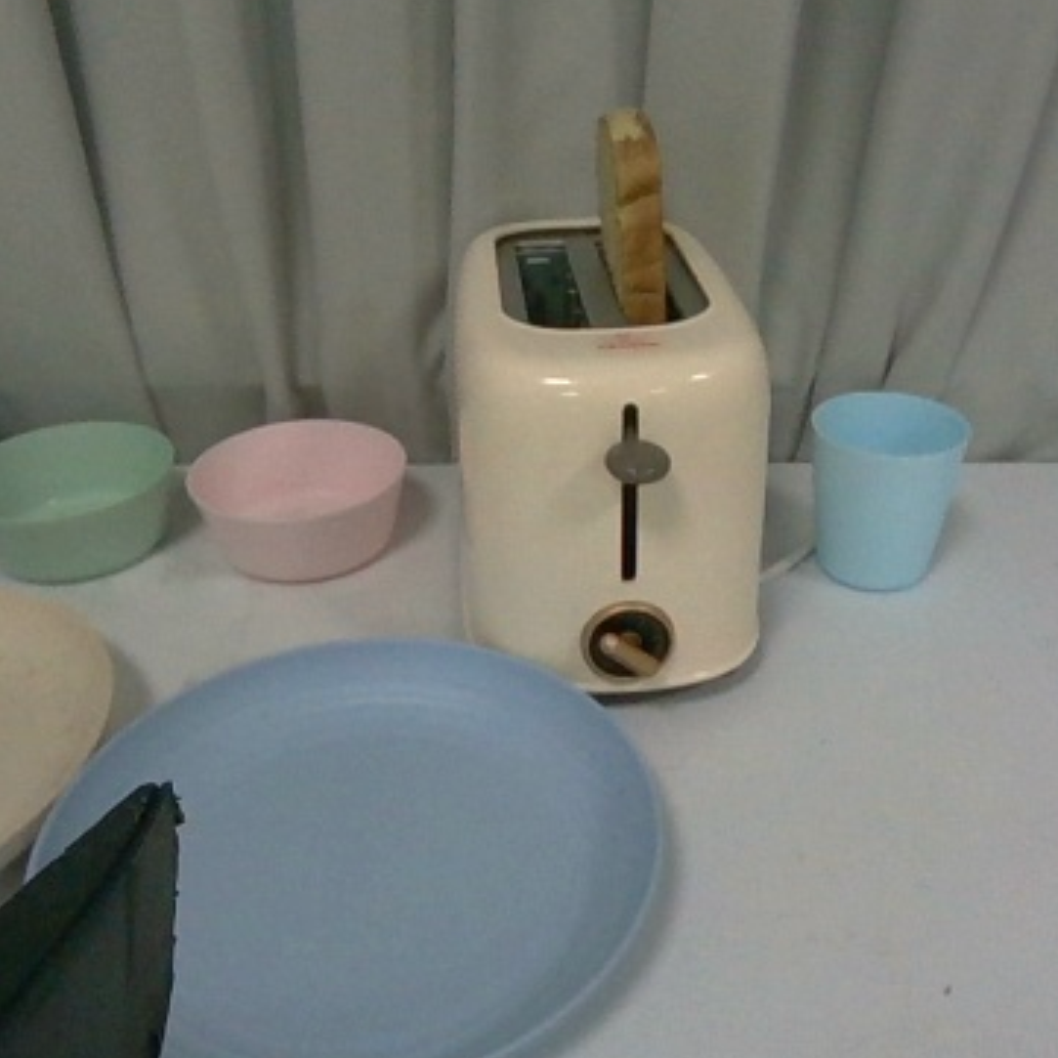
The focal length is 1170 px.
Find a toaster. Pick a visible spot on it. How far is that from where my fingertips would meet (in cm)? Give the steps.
Where the fingertips would meet: at (605, 792), depth ≈ 10.0 cm
Toaster: at (611, 435), depth ≈ 44.7 cm
Forward = object depth - fingertip depth = 44.7 - 10.0 = 34.7 cm
Right of the fingertips ≈ 2.9 cm
Down from the fingertips ≈ -5.9 cm
Distance = sqrt(forward^2 + right^2 + down^2) = sqrt(34.7^2 + 2.9^2 + (-5.9)^2) = 35.3 cm
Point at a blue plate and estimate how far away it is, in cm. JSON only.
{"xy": [423, 839], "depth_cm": 44.4}
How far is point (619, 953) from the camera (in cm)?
37.8
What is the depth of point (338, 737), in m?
0.492
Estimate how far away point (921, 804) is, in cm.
46.4
